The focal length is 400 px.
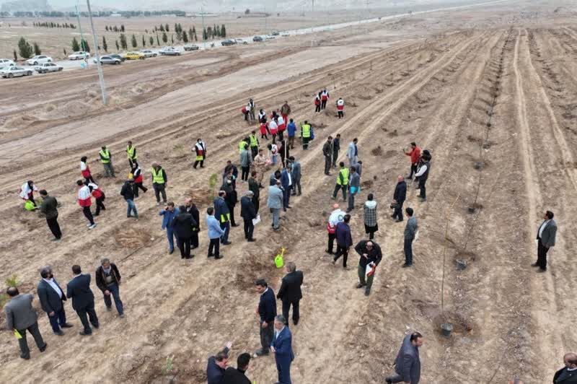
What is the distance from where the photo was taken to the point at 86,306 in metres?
8.51

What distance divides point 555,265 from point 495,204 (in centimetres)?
436

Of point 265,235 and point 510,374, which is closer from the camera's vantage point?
point 510,374

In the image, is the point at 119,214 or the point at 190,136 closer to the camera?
the point at 119,214

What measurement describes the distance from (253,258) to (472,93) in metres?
23.9

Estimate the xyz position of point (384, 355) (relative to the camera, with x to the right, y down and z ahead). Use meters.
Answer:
(2.01, 3.43, 8.41)

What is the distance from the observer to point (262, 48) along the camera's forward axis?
223ft

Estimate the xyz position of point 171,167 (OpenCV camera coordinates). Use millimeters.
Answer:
(-5577, -1184, 19078)

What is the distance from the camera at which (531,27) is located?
75.1 metres

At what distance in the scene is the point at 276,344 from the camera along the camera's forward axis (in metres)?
6.85

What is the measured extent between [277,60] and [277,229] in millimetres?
43945

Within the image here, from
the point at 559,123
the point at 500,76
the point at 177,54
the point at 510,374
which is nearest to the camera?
the point at 510,374

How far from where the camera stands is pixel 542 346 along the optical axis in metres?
8.54

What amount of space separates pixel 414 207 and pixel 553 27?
76935mm

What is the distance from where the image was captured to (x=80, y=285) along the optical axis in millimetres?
8242

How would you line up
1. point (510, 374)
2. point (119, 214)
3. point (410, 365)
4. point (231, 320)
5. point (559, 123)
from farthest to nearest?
point (559, 123), point (119, 214), point (231, 320), point (510, 374), point (410, 365)

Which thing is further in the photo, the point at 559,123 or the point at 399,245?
the point at 559,123

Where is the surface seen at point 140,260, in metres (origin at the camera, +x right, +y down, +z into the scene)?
(-4.36, 2.00, 11.78)

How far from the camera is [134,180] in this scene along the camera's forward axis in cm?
1508

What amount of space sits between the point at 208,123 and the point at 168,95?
11634 mm

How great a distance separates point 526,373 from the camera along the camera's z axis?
7.98m

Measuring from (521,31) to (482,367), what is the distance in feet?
254

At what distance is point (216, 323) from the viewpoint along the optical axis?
9.39 metres
